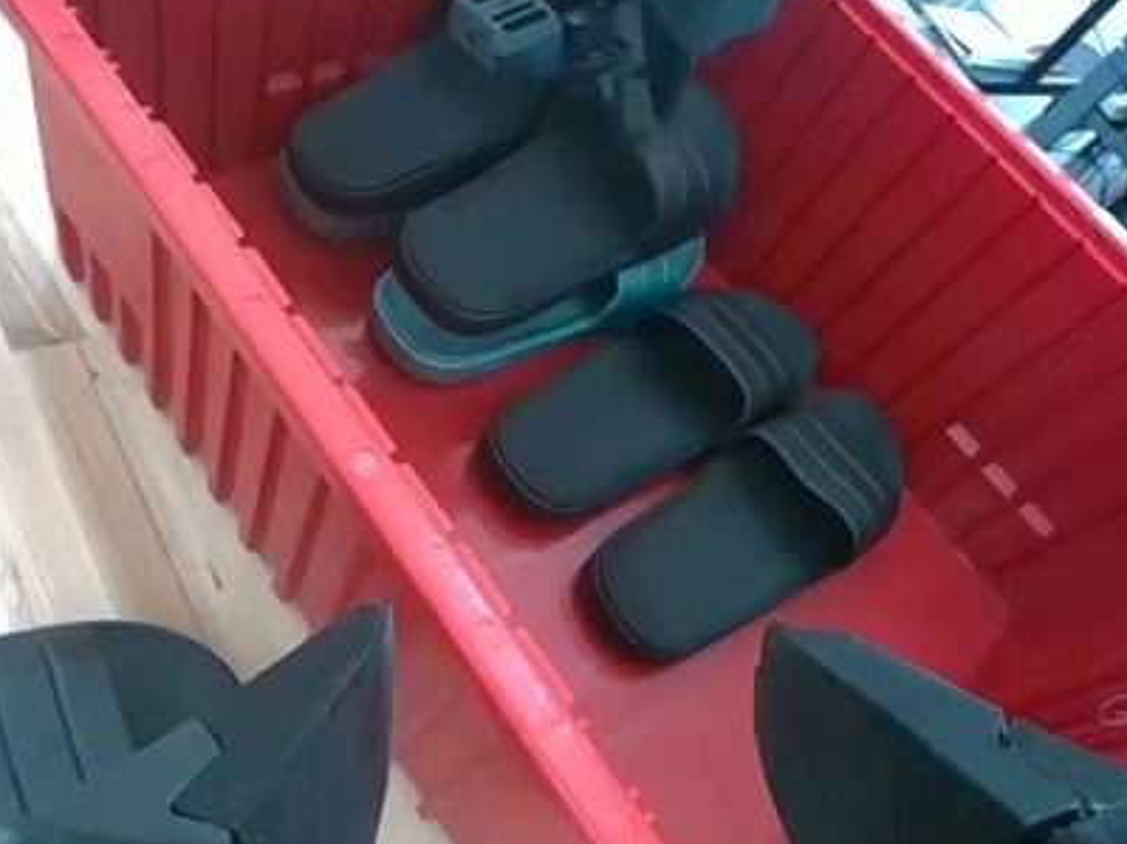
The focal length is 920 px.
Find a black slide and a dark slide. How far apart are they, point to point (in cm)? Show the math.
Black slide: pixel (704, 371), depth ≈ 55.0 cm
Dark slide: pixel (591, 201), depth ≈ 53.0 cm
Gap in the image plane ≈ 11.9 cm
Depth gap = 55.0 - 53.0 = 2.0 cm
Distance = √(gap in the image plane² + depth gap²) = √(11.9² + 2.0²) = 12.1 cm
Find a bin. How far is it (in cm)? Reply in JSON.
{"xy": [1119, 560], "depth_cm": 51.1}
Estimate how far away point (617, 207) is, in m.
0.524
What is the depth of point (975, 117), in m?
0.494
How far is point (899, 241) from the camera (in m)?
0.551
